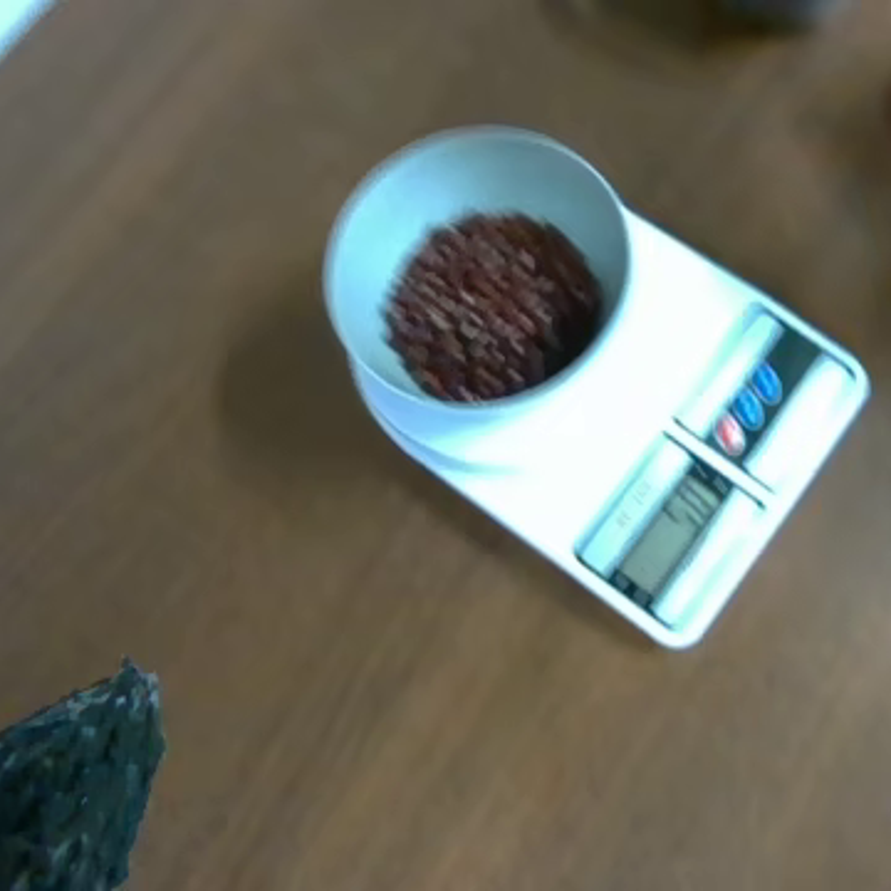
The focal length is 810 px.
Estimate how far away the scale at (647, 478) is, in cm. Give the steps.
Real size: about 15.4 cm
Opposite edges: (510, 528), (707, 258)
Apparent size = sqrt((707 - 510)^2 + (528 - 258)^2) = 334 px
Depth = focal length * real size / apparent size = 810 * 15.4 / 334 = 37.3 cm
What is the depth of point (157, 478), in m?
0.393
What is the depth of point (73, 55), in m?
0.472
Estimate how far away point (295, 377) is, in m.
0.401
